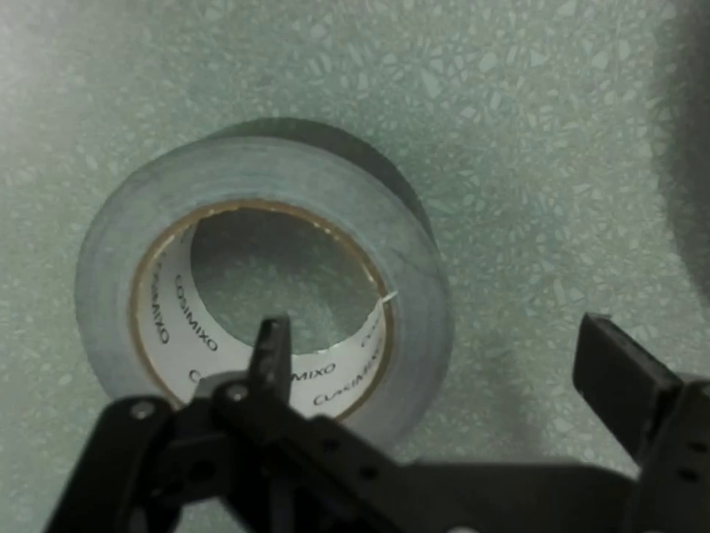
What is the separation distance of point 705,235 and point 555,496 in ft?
0.490

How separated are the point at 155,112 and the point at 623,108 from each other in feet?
0.528

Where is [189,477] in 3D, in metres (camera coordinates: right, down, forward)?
(-0.034, 0.044, 0.111)

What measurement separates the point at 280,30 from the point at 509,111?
0.082 metres

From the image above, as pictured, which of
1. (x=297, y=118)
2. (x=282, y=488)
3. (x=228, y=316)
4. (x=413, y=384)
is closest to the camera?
(x=282, y=488)

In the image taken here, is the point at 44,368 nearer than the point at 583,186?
No

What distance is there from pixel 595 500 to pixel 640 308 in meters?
0.140

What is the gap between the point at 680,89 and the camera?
18.3 cm

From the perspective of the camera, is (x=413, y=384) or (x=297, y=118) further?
(x=297, y=118)

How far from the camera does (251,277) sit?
21.2 centimetres

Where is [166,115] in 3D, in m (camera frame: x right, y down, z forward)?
(-0.068, -0.055, 0.193)

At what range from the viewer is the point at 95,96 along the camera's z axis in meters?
0.192

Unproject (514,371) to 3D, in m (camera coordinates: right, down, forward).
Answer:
(0.063, 0.042, 0.221)

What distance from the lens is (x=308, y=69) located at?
0.609 ft

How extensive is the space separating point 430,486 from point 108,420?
2.47 inches

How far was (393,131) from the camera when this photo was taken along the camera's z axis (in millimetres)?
191

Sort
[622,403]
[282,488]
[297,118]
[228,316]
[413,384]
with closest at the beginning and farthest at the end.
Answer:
[282,488]
[622,403]
[413,384]
[297,118]
[228,316]

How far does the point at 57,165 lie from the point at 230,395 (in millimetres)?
141

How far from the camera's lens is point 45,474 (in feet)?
0.837

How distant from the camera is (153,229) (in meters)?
0.154

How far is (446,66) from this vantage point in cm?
18.3

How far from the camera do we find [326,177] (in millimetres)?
147

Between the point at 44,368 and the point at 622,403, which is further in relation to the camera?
the point at 44,368
